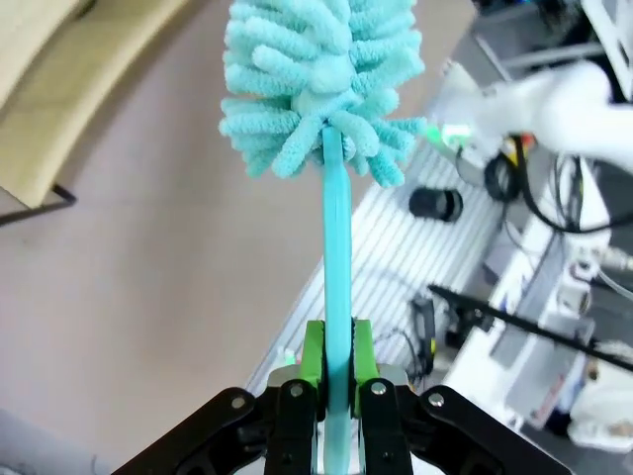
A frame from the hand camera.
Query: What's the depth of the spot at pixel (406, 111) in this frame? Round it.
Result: ~61 cm
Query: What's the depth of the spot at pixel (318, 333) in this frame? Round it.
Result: ~14 cm
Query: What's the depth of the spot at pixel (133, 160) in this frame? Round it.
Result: ~45 cm
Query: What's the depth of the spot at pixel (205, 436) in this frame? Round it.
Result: ~9 cm
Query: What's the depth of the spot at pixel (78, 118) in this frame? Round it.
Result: ~28 cm
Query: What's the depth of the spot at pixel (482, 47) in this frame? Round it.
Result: ~171 cm
